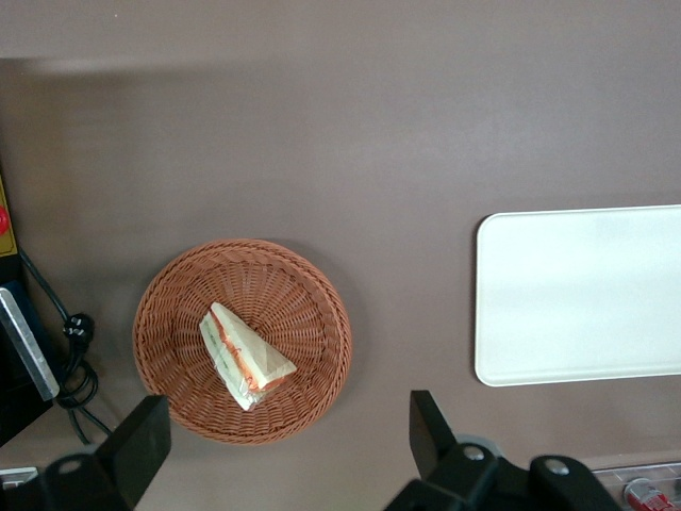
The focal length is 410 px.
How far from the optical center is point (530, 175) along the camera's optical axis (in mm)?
588

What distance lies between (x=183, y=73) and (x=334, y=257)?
12.63 inches

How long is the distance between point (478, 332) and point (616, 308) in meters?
0.21

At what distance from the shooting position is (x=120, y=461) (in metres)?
0.11

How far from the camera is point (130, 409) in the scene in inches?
24.54

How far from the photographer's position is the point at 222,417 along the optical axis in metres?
0.59

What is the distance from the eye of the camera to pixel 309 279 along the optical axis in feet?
1.80

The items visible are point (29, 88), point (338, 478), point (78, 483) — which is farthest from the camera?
point (338, 478)

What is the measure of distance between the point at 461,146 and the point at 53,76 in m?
0.56

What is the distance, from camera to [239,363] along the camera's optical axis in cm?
51.7

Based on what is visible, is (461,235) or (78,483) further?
(461,235)

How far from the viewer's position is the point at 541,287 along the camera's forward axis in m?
0.61

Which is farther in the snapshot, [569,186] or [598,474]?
[598,474]

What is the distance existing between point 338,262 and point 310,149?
0.536 ft

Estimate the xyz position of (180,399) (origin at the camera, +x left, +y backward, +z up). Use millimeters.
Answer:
(231, -582, -196)

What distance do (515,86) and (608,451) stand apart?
0.59 m

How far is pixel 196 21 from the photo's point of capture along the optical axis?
54.0 centimetres

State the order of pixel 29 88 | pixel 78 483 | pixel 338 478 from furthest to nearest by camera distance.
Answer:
1. pixel 338 478
2. pixel 29 88
3. pixel 78 483

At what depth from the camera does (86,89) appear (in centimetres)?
54.9

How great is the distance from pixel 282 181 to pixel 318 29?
0.679 feet

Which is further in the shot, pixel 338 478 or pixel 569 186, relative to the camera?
pixel 338 478

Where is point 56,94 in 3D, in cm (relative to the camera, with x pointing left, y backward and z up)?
(38.3, -54.8, 22.3)

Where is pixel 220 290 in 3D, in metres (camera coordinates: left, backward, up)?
(0.175, -0.589, -0.041)
